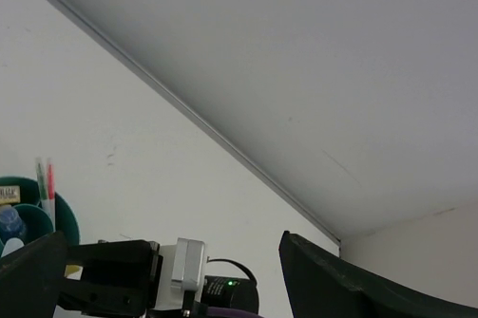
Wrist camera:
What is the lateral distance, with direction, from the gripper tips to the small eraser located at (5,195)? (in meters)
0.215 m to the left
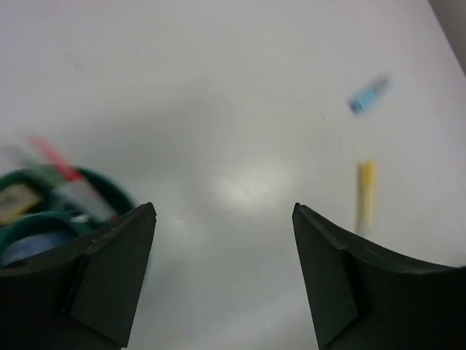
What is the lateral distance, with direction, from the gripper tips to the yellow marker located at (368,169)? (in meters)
0.224 m to the right
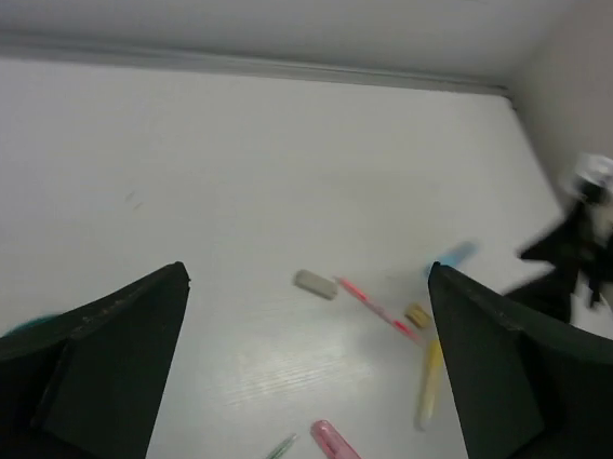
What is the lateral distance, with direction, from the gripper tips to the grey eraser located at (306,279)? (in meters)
0.017 m to the left
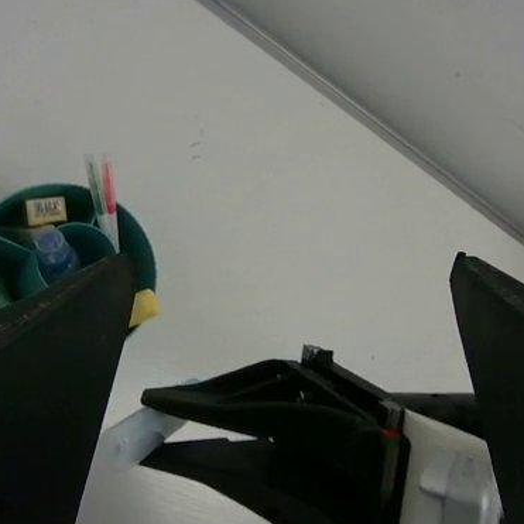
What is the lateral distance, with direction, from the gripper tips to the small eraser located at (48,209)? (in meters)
0.218 m to the left
